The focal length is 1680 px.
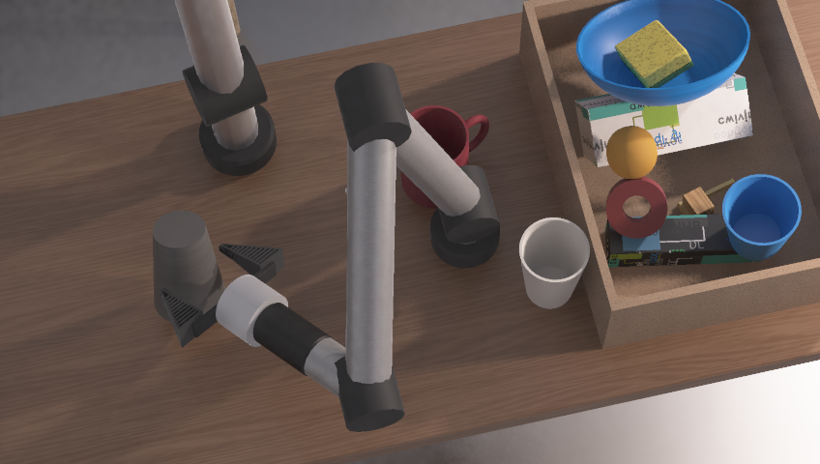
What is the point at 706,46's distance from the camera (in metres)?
1.98

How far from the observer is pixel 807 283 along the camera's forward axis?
1.87 metres

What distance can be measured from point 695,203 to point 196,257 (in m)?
0.58

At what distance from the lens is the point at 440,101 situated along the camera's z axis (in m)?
2.06

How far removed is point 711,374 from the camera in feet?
6.27

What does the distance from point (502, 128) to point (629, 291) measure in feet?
0.85

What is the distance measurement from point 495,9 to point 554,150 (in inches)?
38.32

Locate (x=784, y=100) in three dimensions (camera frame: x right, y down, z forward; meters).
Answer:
(0.450, -0.159, 2.019)

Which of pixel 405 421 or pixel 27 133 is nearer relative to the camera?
pixel 405 421

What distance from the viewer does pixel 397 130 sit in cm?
162.3

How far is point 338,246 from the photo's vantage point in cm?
198.5

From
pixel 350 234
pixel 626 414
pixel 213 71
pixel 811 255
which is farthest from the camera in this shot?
pixel 626 414

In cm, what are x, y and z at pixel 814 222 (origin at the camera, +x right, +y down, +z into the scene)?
(47.7, -1.1, 198.1)

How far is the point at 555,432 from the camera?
2.59 meters

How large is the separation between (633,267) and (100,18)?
4.285ft

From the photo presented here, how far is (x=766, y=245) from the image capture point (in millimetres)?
1842

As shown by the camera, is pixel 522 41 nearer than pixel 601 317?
No
